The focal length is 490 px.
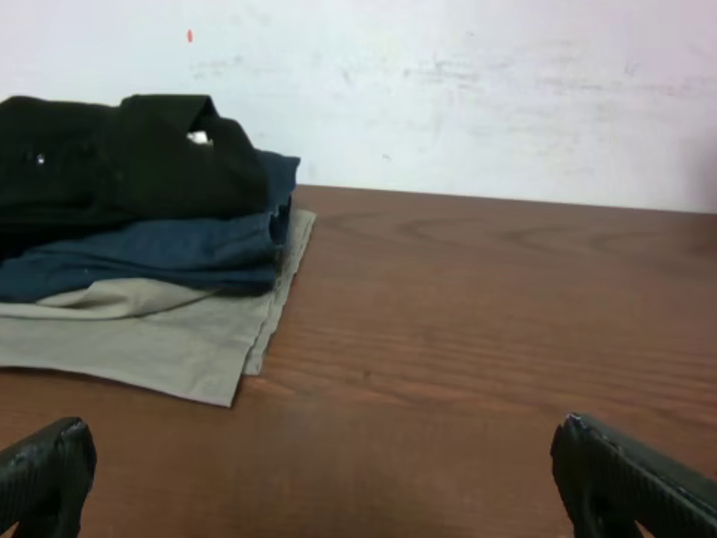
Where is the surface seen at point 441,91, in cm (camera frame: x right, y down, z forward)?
(9.2, -19.8, 54.8)

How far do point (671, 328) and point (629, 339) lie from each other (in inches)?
1.83

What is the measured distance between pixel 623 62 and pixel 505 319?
0.33 m

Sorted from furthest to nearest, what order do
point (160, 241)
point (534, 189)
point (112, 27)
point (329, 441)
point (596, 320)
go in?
1. point (534, 189)
2. point (112, 27)
3. point (596, 320)
4. point (160, 241)
5. point (329, 441)

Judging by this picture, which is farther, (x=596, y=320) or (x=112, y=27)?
(x=112, y=27)

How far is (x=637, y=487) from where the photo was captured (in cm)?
7.5

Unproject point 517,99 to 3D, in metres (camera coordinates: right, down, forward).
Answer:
(0.176, -0.189, 0.552)

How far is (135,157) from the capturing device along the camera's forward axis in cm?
35.5

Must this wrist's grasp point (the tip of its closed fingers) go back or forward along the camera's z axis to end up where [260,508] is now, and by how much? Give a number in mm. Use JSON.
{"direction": "forward", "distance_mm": 152}

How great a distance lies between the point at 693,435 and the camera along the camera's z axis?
31.8cm

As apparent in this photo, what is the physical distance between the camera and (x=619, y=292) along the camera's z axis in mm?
453

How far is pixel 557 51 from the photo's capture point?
0.53 meters

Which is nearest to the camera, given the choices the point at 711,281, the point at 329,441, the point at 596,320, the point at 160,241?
the point at 329,441

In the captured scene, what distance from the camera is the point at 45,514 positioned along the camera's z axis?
0.08m

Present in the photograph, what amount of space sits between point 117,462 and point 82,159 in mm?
224

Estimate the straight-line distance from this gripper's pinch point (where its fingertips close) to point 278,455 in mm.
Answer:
198

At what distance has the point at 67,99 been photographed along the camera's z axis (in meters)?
0.57

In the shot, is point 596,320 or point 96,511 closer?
point 96,511

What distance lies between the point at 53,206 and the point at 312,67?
1.062ft

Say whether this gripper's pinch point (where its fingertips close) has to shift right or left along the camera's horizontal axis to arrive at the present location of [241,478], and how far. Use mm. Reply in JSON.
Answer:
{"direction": "left", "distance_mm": 57}

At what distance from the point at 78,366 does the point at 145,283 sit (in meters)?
0.07

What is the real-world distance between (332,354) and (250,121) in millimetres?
342

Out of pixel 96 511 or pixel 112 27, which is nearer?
pixel 96 511

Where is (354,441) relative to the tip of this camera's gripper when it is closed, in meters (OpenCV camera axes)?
(0.005, 0.069, 0.193)

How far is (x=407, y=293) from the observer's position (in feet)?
1.39

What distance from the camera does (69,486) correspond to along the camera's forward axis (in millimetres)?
83

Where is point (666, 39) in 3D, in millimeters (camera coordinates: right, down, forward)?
(318, -237, 519)
